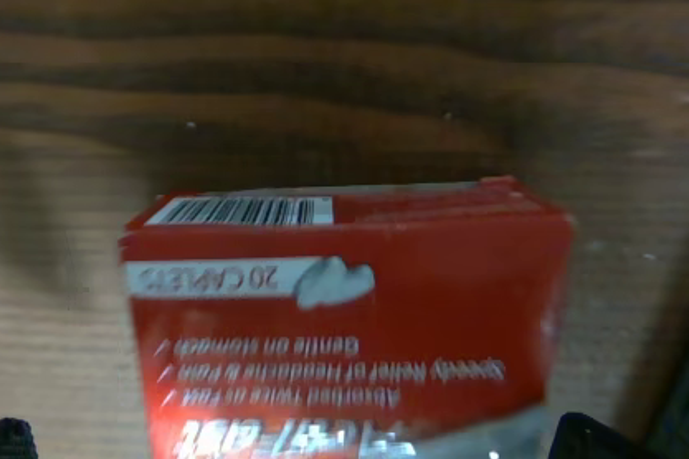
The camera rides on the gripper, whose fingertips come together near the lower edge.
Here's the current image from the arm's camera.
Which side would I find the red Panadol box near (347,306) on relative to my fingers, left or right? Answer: right
